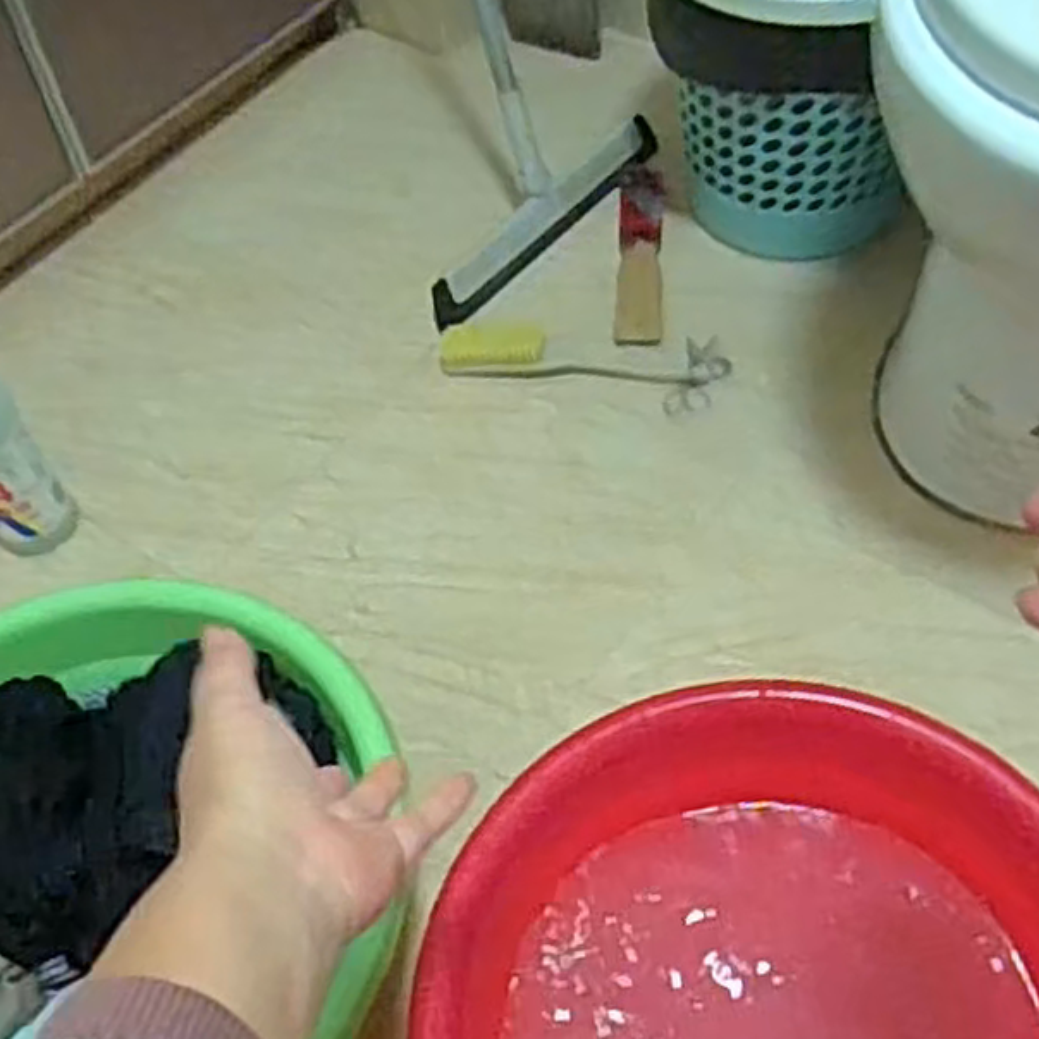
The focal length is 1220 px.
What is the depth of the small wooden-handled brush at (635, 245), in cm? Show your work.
Edge pixels: (640, 165), (639, 346)
Physical size parallel to the image plane ≈ 16.6 cm
Size in the image = √((640 - 639)² + (346 - 165)²) = 181 px
Distance = focal length · physical size / size in the image = 1220 · 16.6 / 181 = 111.9 cm
